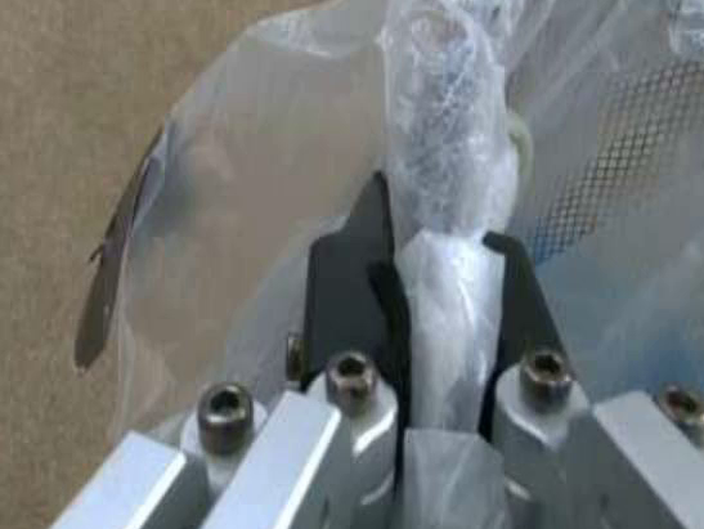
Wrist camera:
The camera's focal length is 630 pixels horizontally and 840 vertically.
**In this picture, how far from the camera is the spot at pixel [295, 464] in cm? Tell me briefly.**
Looks like 7.9 cm.

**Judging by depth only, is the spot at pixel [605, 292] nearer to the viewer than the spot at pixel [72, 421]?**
Yes.

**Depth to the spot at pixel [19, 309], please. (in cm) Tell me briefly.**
Around 40.2 cm.

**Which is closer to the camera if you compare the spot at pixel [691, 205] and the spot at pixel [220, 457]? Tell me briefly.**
The nearer one is the spot at pixel [220, 457].

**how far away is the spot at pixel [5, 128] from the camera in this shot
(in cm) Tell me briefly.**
That's 44.0 cm.

